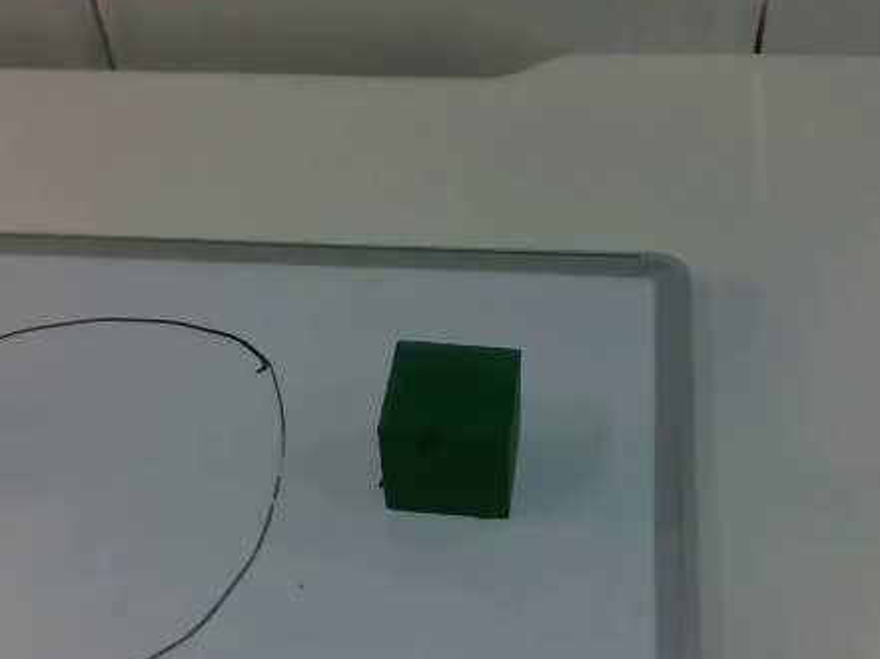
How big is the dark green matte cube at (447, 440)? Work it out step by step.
Actual size: about 6.5 cm
Edge pixels: (442, 511), (454, 346)
Apparent size = sqrt((454 - 442)^2 + (511 - 346)^2) = 165 px
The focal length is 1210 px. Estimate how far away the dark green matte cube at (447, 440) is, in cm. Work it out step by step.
Depth = focal length * actual size / apparent size = 1210 * 6.5 / 165 = 47.7 cm
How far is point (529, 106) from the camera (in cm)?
68.9
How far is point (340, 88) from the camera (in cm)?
70.9
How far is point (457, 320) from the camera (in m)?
0.566
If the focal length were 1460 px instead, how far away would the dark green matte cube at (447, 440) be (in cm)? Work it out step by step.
Depth = focal length * actual size / apparent size = 1460 * 6.5 / 165 = 57.5 cm
